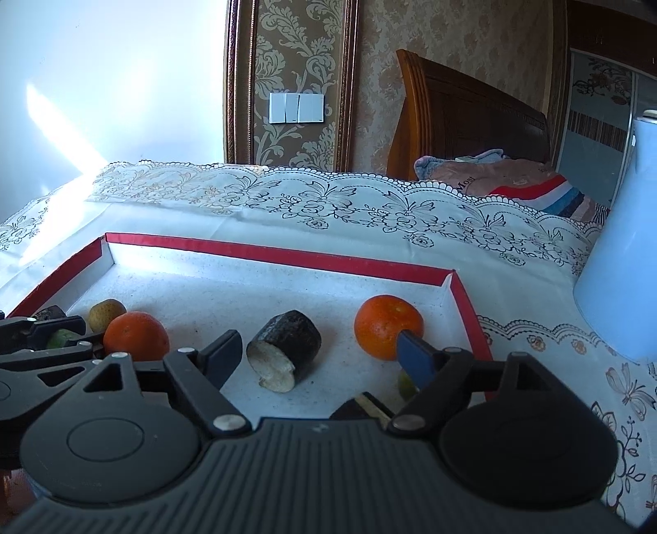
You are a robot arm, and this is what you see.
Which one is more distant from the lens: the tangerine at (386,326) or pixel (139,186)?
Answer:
pixel (139,186)
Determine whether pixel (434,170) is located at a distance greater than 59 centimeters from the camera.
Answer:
yes
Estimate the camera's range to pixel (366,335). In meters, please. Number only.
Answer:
0.179
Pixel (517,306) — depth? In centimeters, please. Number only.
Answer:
23.6
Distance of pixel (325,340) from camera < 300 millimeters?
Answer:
yes
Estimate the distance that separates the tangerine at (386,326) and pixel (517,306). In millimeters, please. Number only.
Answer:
156
